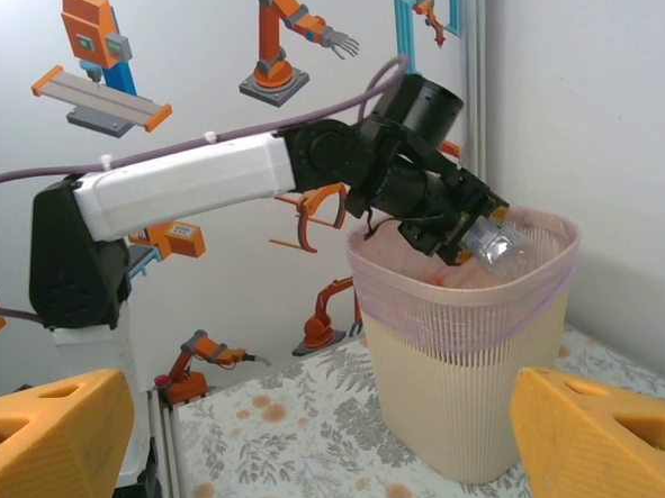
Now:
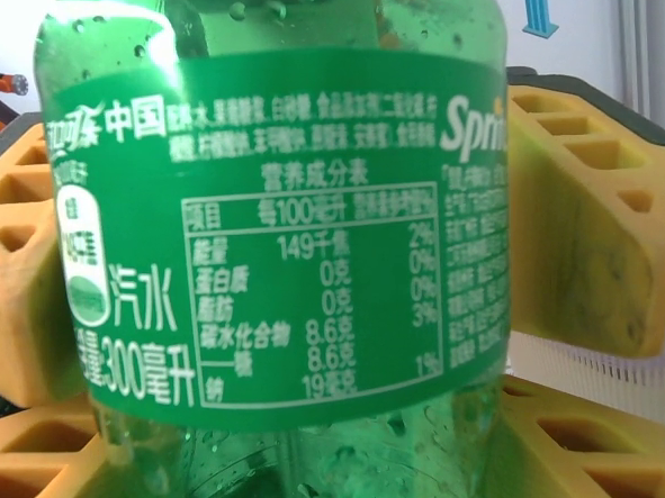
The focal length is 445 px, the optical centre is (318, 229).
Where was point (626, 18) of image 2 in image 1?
[471, 76]
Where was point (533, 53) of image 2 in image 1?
hidden
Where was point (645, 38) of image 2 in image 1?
[484, 94]
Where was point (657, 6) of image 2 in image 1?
[492, 70]
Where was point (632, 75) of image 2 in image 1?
[474, 122]
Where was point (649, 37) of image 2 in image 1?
[487, 93]
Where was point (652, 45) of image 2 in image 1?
[488, 100]
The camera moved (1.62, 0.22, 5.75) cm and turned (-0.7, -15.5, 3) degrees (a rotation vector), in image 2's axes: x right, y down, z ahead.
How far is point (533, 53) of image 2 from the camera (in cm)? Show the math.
Match in image 1: hidden, so can't triangulate
Depth by eye ≈ 72.0 cm
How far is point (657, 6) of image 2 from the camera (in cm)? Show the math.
Match in image 1: (492, 70)
Lens distortion: small
Corrected for the turn = (492, 70) rotated by (0.7, 15.5, -3) degrees = (642, 24)
Parallax in y = 24 - 6 = 18 px
Pixels from centre = 24 - 229 = -205 px
Depth = (focal length * move down - pixels from centre * move ahead) / parallax = (445 * 0.22 - (-205) * 5.75) / 18 = (97.9 - (-1178.75)) / 18 = 1276.65 / 18 = 70.9 cm
